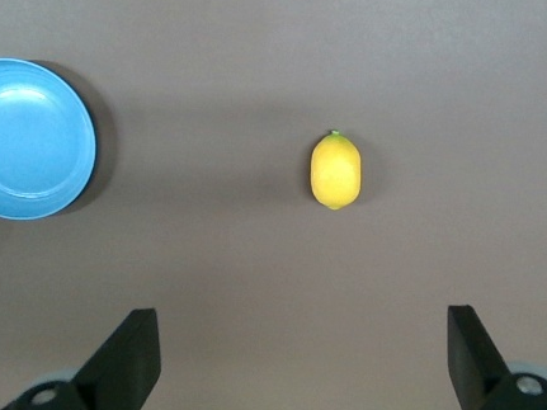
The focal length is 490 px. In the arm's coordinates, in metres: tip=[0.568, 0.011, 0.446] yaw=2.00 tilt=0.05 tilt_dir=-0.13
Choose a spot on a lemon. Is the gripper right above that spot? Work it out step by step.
Lemon: at (335, 158)
Going straight down, the gripper lands at: (334, 126)
Offset right in the picture ≈ 0.003 m
Offset up in the picture ≈ -0.029 m
Picture right, in the arm's axes = (cos(yaw), sin(yaw)) = (cos(2.00), sin(2.00)) = (-0.416, 0.909)
Picture up, in the arm's axes = (-sin(yaw), cos(yaw)) = (-0.909, -0.416)
Move = offset right · picture right + offset up · picture up = 0.003 · (-0.416, 0.909) + (-0.029) · (-0.909, -0.416) = (0.025, 0.015) m
New position = tip + move = (0.568, 0.011) + (0.025, 0.015) = (0.593, 0.026) m
Distance to move = √(0.025² + 0.015²) = 0.029 m
Lined up (within 0.02 m)? 0.029 ≥ 0.02, so no
